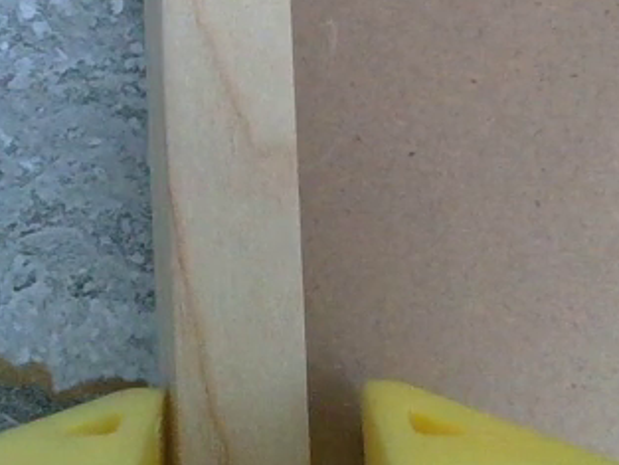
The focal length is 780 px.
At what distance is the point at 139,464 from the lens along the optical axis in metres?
0.075

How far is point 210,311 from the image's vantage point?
86 millimetres

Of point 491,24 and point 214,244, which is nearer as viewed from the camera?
point 214,244

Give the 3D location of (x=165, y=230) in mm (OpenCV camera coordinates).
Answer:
(-16, 0, 87)

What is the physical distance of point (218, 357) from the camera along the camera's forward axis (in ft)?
0.286

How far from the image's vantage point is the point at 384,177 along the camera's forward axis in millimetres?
106

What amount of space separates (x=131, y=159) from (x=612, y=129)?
0.069 m

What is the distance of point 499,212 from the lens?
111mm

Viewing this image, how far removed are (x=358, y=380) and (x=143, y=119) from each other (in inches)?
1.76

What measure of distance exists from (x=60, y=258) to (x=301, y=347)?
0.104ft

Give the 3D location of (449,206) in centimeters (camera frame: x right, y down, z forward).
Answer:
(1.9, -0.4, 10.9)

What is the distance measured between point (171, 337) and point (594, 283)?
0.207 ft

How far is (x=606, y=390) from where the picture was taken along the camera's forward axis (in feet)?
0.389

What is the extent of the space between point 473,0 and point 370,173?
0.028 meters

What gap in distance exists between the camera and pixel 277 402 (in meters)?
0.090

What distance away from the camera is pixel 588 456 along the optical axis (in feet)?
0.249

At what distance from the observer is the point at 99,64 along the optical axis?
0.309 feet

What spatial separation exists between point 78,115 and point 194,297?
2.8 cm

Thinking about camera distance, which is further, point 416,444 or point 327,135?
point 327,135

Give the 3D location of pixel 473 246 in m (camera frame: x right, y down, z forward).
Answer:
(0.022, 0.002, 0.110)

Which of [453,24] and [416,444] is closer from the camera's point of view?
[416,444]
